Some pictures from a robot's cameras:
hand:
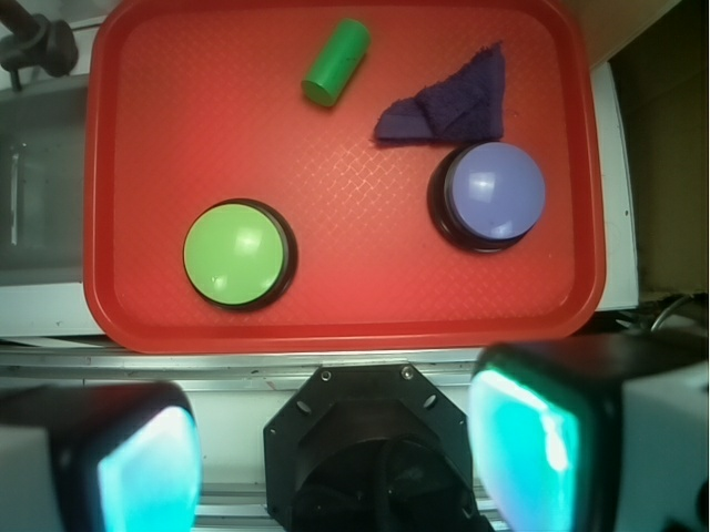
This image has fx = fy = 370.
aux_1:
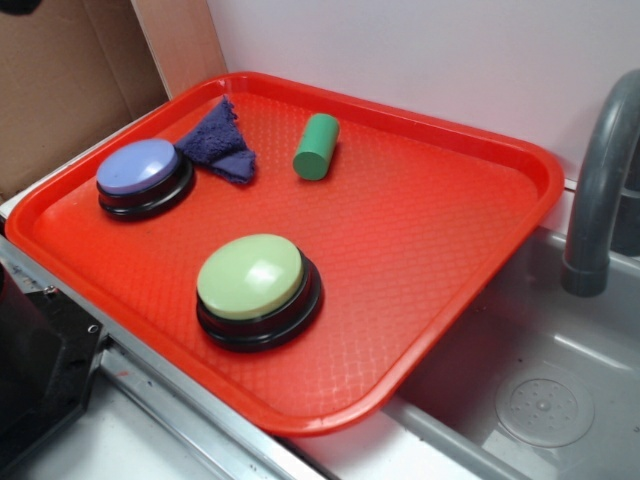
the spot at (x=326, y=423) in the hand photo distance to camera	9.4 in.
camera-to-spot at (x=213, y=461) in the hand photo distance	10.8 in.
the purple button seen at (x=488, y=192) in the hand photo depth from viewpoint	10.0 in.
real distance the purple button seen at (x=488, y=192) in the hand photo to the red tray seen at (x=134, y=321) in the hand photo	11.0 in.
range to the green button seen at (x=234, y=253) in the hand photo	9.8 in.
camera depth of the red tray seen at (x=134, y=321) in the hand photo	10.9 in.
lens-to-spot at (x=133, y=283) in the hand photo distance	11.0 in.
